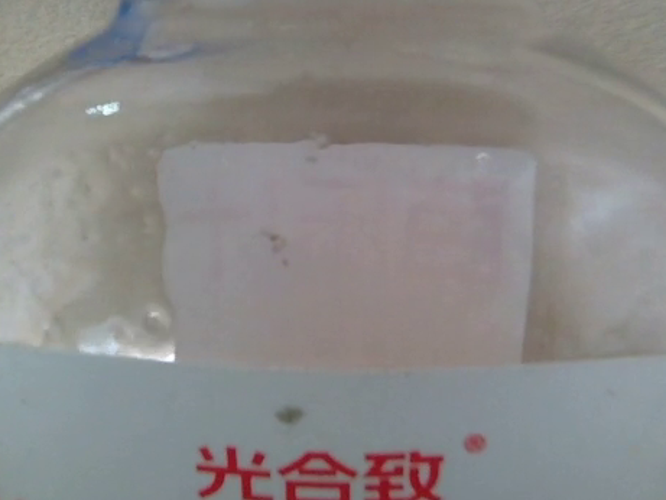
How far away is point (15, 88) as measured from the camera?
0.312 ft

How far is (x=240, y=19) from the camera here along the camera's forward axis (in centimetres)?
8.5

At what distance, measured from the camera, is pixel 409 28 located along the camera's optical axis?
8.4 centimetres

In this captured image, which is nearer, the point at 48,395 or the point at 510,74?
the point at 48,395

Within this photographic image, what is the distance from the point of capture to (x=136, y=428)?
46 mm

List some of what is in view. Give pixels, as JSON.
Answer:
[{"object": "white-labelled bottle", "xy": [340, 242]}]

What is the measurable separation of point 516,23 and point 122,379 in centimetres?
7.4

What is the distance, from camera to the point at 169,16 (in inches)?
3.40

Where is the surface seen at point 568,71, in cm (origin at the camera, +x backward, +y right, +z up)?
(-8.5, 3.6, 2.7)

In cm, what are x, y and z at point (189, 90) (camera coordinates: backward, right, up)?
(-8.7, -2.2, 2.5)

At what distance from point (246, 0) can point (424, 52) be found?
0.028 meters

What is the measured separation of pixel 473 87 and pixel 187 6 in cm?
4.6

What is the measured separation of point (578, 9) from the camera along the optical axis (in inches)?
3.25

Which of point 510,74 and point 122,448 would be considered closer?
point 122,448

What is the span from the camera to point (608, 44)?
0.084m

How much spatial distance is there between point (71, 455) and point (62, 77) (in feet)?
0.221

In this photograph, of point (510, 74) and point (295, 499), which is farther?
point (510, 74)

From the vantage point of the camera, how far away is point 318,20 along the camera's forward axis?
0.084 meters
